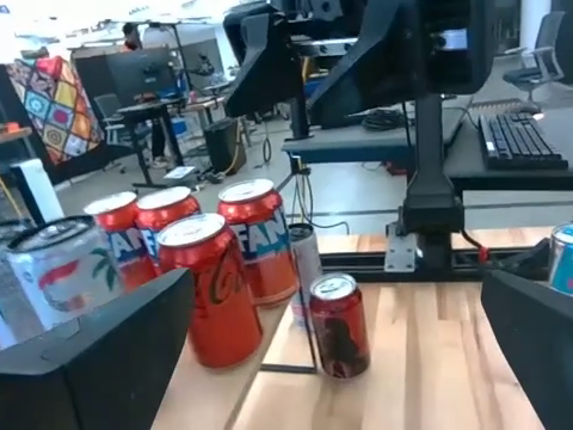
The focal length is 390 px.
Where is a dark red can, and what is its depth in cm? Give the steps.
Pixel: (337, 309)
Opposite edges: (331, 273), (346, 378)
Size in pixels = √((346 - 331)² + (378 - 273)²) = 106 px
Physical size ≈ 13.0 cm
Distance from the camera = focal length × physical size / size in pixels = 390 × 13.0 / 106 = 47.8 cm
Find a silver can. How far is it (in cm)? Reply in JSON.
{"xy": [63, 263], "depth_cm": 23.9}
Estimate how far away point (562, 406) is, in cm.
7.8
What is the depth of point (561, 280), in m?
0.462
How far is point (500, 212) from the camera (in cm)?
257.2
